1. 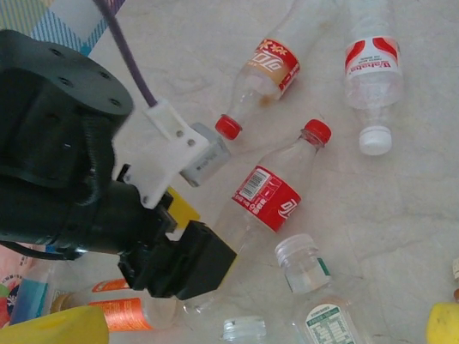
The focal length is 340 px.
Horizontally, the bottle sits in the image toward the right.
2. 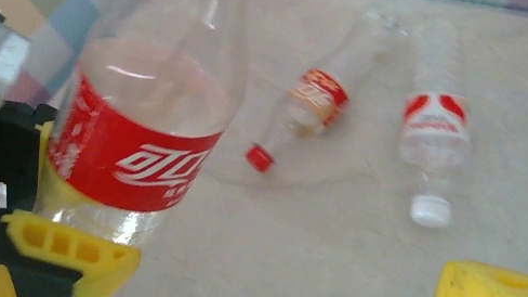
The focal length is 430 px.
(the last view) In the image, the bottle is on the left.
